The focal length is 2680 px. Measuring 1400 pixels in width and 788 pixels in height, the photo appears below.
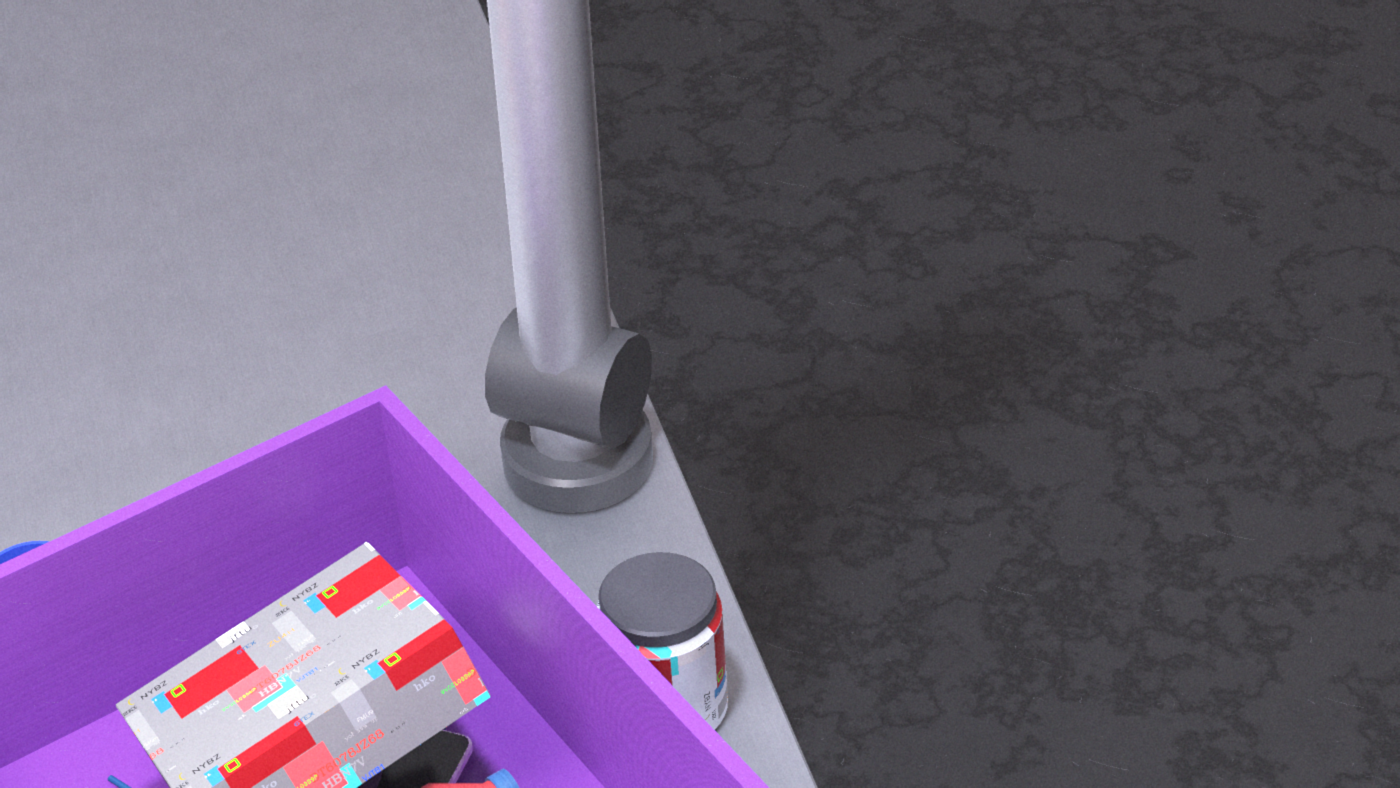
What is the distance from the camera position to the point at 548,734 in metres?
1.91

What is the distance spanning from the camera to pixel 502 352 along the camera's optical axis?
2.03m

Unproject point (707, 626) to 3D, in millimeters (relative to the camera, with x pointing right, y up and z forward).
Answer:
(5, -159, 1839)

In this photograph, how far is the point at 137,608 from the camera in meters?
1.90

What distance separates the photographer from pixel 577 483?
6.748 ft

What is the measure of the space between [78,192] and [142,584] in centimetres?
64.5

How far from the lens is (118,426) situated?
7.162 ft

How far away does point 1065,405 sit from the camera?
133.50 inches

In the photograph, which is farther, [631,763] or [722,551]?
[722,551]

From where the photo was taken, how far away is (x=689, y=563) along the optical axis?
1864 mm

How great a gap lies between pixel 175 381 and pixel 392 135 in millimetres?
370

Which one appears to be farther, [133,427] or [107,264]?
[107,264]

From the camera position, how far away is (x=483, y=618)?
1937 mm

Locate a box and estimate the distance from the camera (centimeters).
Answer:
[310, 687], 171.8 centimeters

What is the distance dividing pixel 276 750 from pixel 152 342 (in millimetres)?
669

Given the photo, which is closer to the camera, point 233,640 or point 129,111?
point 233,640

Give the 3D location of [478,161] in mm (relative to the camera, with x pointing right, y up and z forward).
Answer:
(-201, 211, 2434)

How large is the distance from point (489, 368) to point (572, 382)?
0.07 metres
